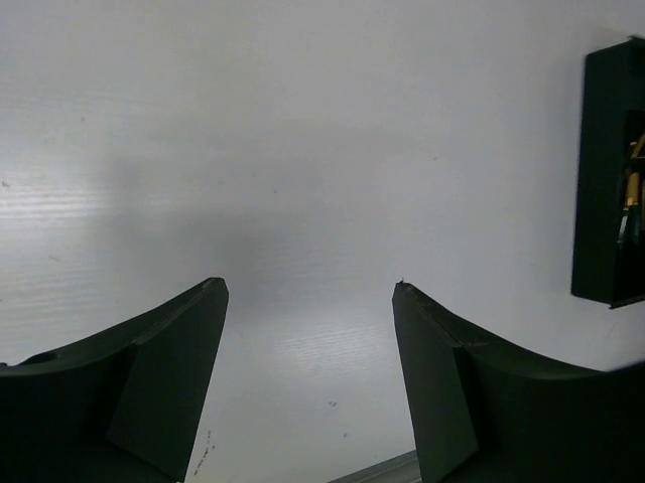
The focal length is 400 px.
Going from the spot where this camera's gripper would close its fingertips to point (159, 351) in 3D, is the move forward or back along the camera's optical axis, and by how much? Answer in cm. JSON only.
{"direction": "back", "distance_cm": 5.7}

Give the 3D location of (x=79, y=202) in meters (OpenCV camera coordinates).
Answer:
(-0.170, -0.030, 0.274)

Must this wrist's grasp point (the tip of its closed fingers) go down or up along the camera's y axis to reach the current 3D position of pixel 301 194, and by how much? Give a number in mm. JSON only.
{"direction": "up", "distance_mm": 61}

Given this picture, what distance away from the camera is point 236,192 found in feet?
1.058

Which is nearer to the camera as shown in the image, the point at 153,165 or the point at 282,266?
the point at 153,165

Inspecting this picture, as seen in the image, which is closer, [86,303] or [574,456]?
[574,456]

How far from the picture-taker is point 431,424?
9.8cm

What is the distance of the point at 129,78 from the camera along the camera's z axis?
280 millimetres

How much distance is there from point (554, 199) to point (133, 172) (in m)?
0.489

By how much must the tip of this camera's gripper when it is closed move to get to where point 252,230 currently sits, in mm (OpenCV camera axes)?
(-53, -29, 182)

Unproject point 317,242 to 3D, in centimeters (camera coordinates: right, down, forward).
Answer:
(-0.4, -0.3, 36.0)

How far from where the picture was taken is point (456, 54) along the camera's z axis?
41.0cm

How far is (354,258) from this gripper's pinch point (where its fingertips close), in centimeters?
23.3

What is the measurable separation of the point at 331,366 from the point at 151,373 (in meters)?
0.308

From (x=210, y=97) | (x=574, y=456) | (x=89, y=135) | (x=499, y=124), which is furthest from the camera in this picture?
(x=499, y=124)

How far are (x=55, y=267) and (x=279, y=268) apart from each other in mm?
165

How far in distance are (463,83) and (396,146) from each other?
0.112 meters

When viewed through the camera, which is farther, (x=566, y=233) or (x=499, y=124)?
(x=566, y=233)

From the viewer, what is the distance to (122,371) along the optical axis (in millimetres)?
75

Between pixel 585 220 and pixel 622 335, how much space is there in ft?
0.779

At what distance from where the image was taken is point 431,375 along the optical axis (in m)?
0.098

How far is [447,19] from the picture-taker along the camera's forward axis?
400 mm

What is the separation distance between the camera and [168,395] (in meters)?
0.098

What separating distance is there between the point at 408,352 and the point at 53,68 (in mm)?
289

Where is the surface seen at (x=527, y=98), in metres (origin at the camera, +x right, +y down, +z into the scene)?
(0.243, -0.174, 0.464)

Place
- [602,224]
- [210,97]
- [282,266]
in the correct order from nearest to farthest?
[210,97], [282,266], [602,224]

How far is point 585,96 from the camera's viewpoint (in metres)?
0.502
